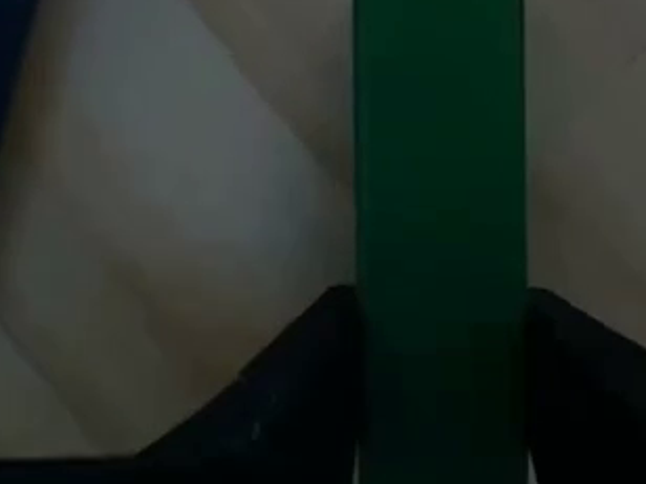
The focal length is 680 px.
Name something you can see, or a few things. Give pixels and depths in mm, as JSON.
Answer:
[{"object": "green block", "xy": [437, 135], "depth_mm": 89}]

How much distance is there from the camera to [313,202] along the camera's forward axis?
0.107 metres

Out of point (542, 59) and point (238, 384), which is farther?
point (542, 59)

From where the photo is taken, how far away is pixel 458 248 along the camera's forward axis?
9.0cm

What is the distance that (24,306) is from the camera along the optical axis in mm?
111

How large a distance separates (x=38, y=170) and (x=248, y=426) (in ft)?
0.212

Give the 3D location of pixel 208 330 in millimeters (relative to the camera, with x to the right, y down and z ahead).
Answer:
(-18, 14, 109)

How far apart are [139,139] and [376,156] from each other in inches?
1.58

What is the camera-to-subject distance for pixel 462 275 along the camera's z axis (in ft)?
0.297

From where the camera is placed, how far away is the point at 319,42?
4.14 inches

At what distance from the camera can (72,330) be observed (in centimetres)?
11.1

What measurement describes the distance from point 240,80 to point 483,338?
5.4cm

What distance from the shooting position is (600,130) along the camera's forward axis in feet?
0.340

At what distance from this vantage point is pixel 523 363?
94mm

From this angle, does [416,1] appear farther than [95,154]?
No

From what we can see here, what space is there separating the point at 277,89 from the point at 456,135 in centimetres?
3.2

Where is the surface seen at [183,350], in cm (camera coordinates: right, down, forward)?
(-2.2, 1.7, 11.0)
